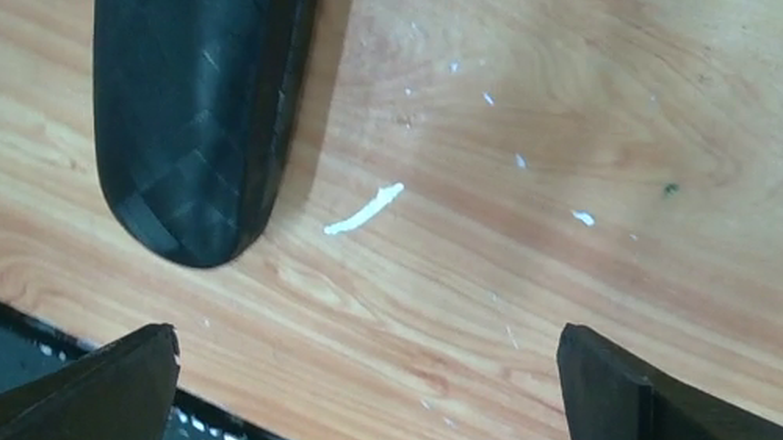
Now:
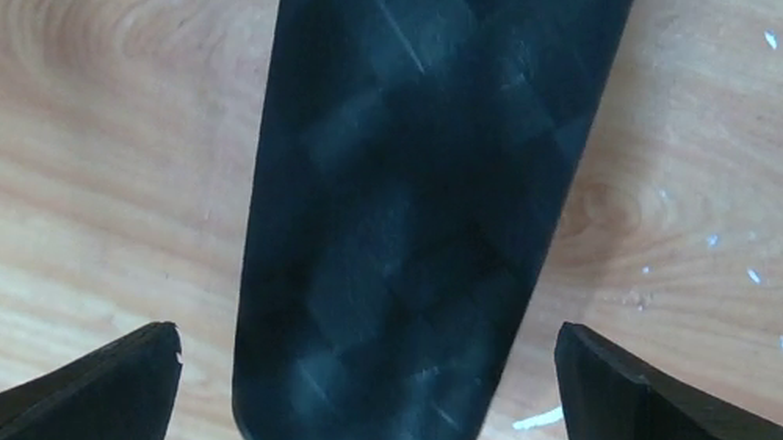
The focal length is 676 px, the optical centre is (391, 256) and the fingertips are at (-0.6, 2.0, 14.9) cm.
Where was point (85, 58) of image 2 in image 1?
out of view
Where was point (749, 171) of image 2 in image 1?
[474, 6]
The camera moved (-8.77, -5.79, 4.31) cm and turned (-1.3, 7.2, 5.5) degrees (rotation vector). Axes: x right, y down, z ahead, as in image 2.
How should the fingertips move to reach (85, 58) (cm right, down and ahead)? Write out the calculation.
Same point in image 1: out of view, so can't triangulate
Depth ≈ 16.0 cm
Right of the camera = (x - centre x) * depth / focal length = (85 - 391) * 16.0 / 676 = -7.2 cm
Down from the camera = (y - centre y) * depth / focal length = (58 - 256) * 16.0 / 676 = -4.7 cm
Offset = (right, down, depth) - fingertips = (-7.2, -4.7, 16.0) - (-0.6, 2.0, 14.9) = (-6.6, -6.7, 1.1) cm
If I closed now, would that point be between the fingertips? no
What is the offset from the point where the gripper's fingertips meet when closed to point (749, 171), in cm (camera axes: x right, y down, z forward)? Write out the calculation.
Same point in image 1: (474, 6)
Lens distortion: small
Without the rotation = (474, 6) rotated by (1.3, -7.2, -5.5) degrees = (364, -13)
Shift in x = 364 - 749 = -385 px
Pixels from centre = 364 - 391 = -27 px
Depth = (focal length * move right - pixels from centre * move ahead) / shift = (676 * (-8.77) - (-27) * 4.31) / (-385) = (-5928.52 - (-116.37)) / (-385) = -5812.15 / (-385) = 15.1 cm
Right of the camera = (x - centre x) * depth / focal length = (749 - 391) * 15.1 / 676 = 8.0 cm
Down from the camera = (y - centre y) * depth / focal length = (171 - 256) * 15.1 / 676 = -1.9 cm
Offset = (right, down, depth) - fingertips = (8.0, -1.9, 15.1) - (-0.6, 2.0, 14.9) = (8.6, -3.9, 0.2) cm
If I closed now, would that point be between the fingertips? no
